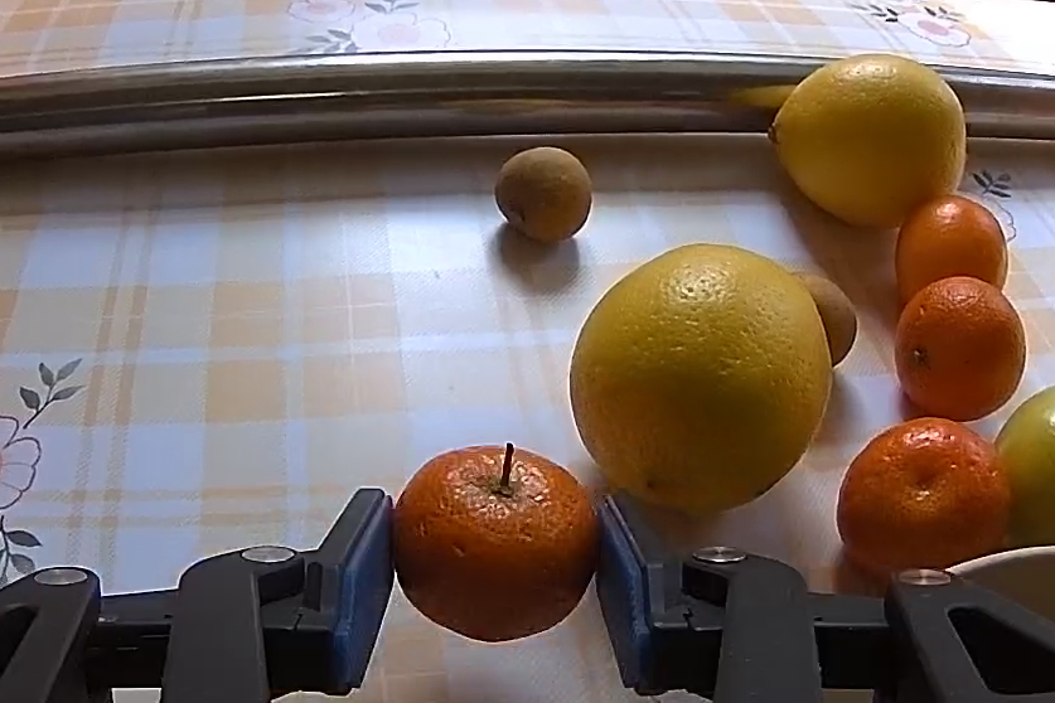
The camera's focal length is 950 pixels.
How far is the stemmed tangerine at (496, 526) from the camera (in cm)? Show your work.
Physical size ~ 3.1 cm
Endpoints: (496, 446), (496, 643)
Size in pixels = 643 - 446 = 197 px
Depth = focal length * physical size / size in pixels = 950 * 3.1 / 197 = 14.9 cm
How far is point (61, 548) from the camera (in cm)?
18.5
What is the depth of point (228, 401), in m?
0.22
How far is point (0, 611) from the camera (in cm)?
8.3
